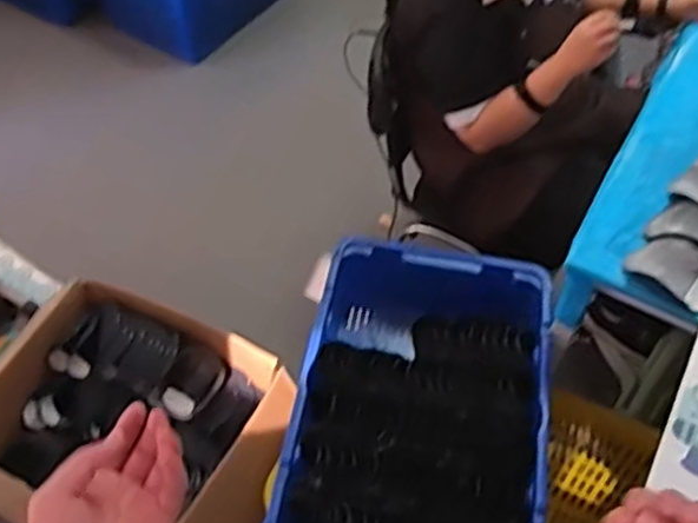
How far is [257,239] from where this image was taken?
2.519 meters

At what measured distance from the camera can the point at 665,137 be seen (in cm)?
149.8

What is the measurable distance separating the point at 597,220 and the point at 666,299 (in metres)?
0.184

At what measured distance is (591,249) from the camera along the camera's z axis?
4.280 feet

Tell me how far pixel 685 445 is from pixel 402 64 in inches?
39.15

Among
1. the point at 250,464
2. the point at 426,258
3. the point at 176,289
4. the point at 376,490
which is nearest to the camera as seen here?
the point at 376,490

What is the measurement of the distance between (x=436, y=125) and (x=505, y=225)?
0.261 metres

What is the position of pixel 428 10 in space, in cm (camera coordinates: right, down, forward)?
(15.8, -49.5, 154.5)

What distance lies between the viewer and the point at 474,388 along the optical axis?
1.375 meters

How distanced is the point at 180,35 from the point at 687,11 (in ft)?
5.099

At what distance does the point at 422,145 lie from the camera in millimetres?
1710

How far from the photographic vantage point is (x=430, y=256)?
1.605m

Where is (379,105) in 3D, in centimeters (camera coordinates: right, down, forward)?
(6.8, -34.6, 173.7)

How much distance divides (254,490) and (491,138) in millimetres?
820

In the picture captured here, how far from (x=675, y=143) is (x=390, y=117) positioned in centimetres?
58.6

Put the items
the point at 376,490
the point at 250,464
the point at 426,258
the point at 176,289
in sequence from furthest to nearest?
the point at 176,289, the point at 426,258, the point at 250,464, the point at 376,490

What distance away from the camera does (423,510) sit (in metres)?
1.232

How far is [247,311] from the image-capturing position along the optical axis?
8.152 ft

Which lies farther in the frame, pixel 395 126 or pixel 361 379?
pixel 395 126

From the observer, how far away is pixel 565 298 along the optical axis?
4.602 feet

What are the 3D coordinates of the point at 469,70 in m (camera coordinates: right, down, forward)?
(0.247, -0.389, 1.589)

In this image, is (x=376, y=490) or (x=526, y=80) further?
(x=526, y=80)

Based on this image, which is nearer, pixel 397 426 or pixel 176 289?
pixel 397 426
